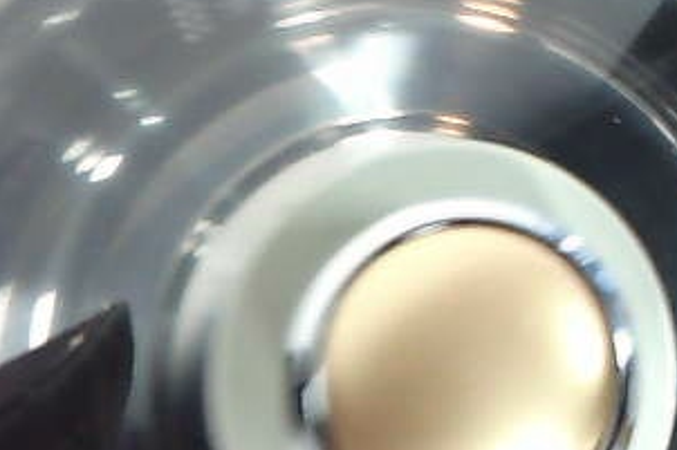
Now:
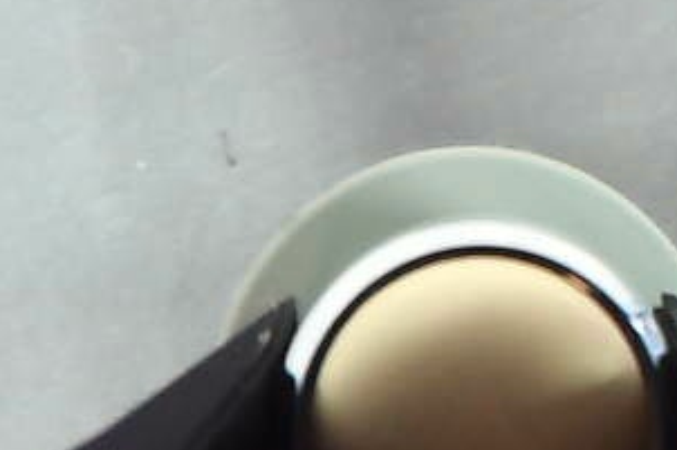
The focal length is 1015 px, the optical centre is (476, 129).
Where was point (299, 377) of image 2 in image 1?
moved
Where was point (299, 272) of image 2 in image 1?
moved
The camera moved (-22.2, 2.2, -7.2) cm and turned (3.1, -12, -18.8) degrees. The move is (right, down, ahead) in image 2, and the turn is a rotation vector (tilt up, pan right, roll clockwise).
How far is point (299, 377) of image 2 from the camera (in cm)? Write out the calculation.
In image 1: it moved, so can't triangulate
Estimated depth ≈ 11.1 cm
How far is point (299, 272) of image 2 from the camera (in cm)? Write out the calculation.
In image 1: it moved, so can't triangulate
Estimated depth ≈ 12.5 cm
